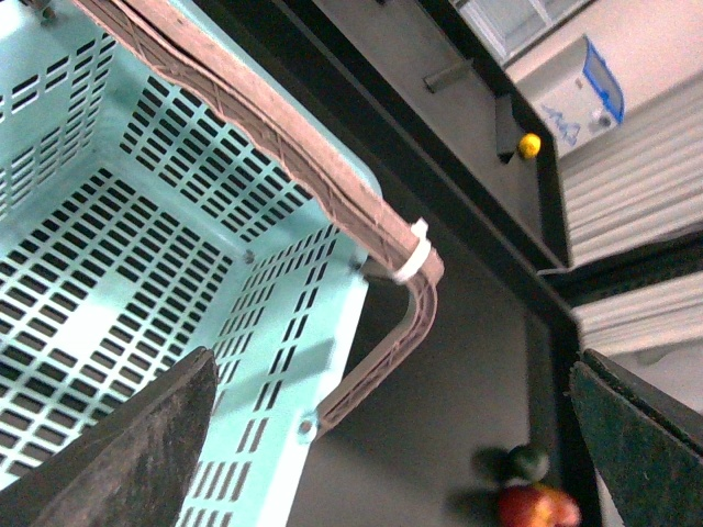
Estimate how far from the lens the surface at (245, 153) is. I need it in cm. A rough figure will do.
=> 41cm
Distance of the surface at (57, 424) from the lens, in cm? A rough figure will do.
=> 35cm
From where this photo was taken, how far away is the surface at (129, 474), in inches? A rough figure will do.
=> 3in
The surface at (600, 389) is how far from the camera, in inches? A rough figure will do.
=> 4in
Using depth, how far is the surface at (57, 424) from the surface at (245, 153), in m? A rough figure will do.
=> 0.28m
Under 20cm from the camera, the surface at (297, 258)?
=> nope
